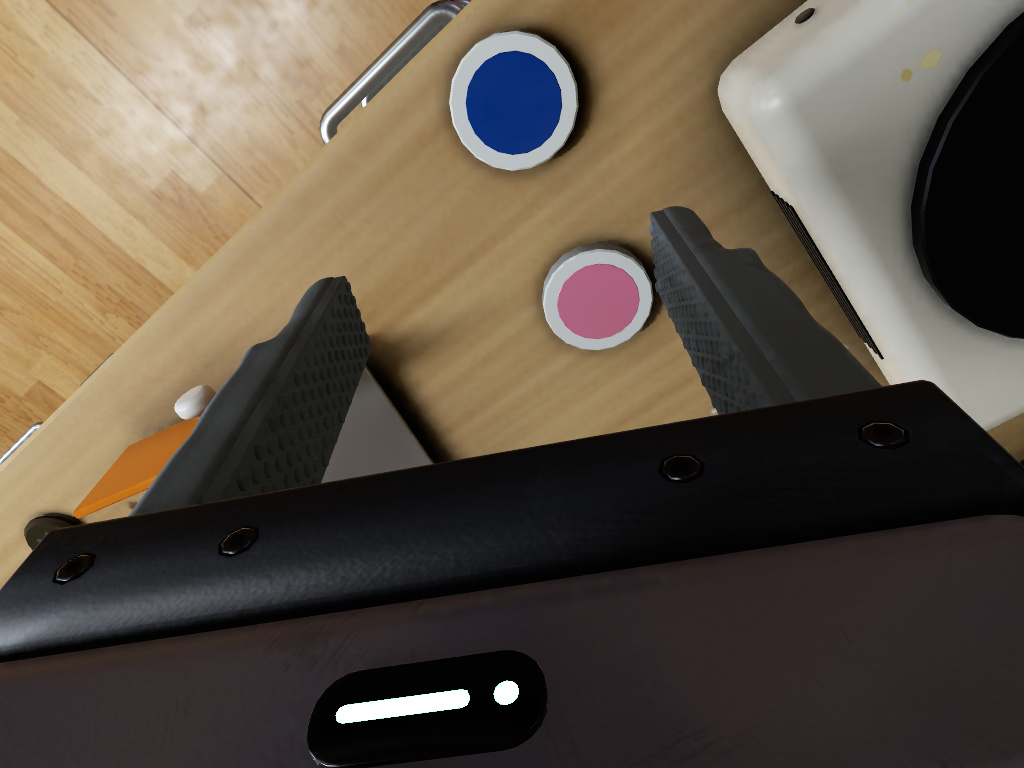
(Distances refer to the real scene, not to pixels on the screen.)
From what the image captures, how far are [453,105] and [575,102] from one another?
56 millimetres

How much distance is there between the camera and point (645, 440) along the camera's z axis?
0.243 ft

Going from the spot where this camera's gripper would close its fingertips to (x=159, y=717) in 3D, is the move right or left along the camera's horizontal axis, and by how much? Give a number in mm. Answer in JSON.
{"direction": "left", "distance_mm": 28}

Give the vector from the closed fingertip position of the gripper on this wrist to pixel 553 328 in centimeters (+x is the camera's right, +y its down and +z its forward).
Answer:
(2.6, -0.2, 17.5)

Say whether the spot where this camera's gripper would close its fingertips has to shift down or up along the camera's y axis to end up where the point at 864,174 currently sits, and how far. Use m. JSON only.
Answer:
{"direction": "up", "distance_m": 0.054}

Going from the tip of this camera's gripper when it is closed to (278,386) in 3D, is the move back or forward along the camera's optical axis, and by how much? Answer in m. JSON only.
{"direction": "back", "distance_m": 0.053}

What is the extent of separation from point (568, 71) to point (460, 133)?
0.056 m

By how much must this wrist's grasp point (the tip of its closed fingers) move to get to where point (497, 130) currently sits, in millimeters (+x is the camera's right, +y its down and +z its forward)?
(-4, -91, 121)

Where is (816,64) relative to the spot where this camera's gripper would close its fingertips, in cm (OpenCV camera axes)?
(11.4, -8.8, 5.2)

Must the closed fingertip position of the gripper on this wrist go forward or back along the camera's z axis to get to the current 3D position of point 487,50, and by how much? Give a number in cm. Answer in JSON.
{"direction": "forward", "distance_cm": 10.4}

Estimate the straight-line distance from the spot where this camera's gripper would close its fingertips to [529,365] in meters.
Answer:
0.203

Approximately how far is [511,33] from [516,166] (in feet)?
0.186

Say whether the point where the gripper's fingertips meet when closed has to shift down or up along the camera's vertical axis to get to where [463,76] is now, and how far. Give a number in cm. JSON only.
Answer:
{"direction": "up", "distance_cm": 11.1}

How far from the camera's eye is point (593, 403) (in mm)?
399

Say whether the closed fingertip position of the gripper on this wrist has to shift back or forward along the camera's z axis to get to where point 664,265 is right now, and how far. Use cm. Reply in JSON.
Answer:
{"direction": "back", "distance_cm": 2.3}

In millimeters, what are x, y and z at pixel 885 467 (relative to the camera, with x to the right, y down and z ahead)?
(36, 8, 63)

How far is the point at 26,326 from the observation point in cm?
128.4

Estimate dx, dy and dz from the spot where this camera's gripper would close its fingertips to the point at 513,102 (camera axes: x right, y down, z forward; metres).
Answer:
(0.003, -0.101, 0.115)

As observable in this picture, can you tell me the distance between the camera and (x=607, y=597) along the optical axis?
5.6 centimetres

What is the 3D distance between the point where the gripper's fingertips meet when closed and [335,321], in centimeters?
4.8
